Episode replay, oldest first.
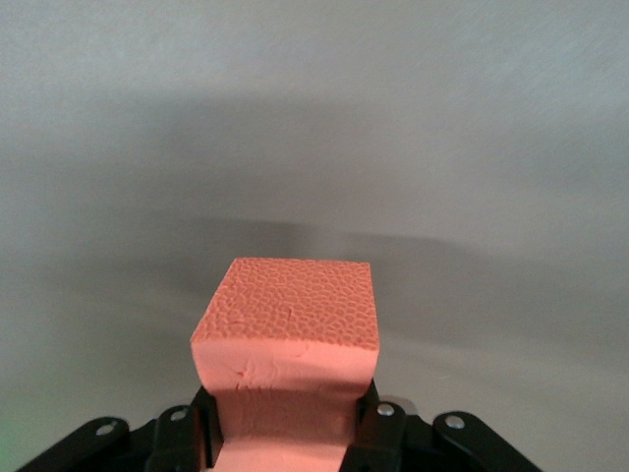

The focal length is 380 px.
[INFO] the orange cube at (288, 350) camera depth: 0.120 m
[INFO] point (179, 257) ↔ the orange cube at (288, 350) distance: 0.171 m
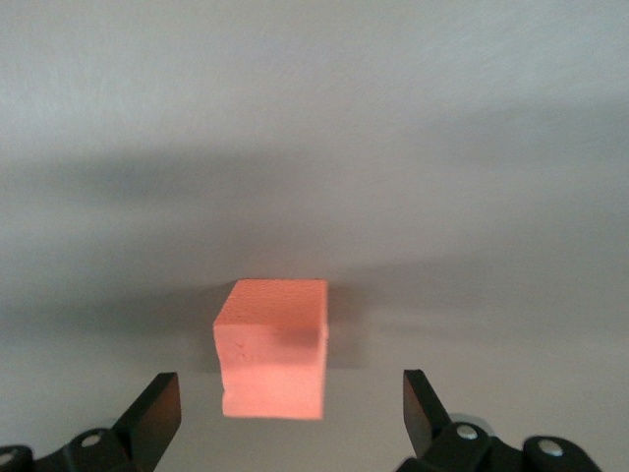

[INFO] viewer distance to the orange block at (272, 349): 0.201 m
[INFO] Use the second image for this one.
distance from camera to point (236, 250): 0.247 m
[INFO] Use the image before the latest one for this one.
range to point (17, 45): 0.227 m
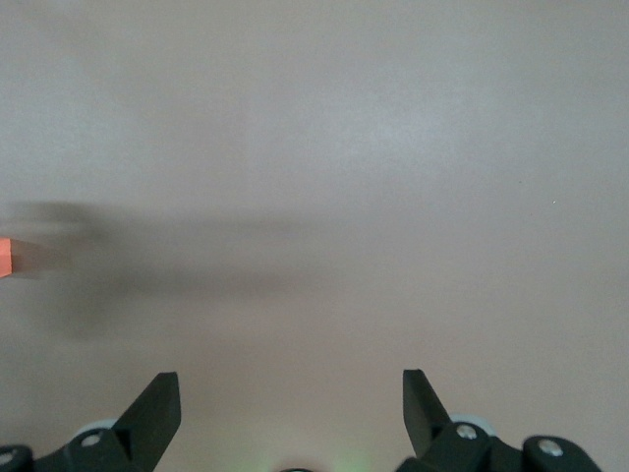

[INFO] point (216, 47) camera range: 0.589 m
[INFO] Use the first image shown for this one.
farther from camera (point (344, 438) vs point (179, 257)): point (179, 257)
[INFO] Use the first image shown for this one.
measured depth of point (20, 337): 0.316 m
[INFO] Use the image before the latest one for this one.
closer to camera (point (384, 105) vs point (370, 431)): point (384, 105)
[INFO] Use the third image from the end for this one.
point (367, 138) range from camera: 0.214 m
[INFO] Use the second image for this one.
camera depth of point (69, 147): 0.231 m
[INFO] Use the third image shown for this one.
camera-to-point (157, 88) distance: 0.603 m
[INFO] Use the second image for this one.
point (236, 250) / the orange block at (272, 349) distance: 0.074 m
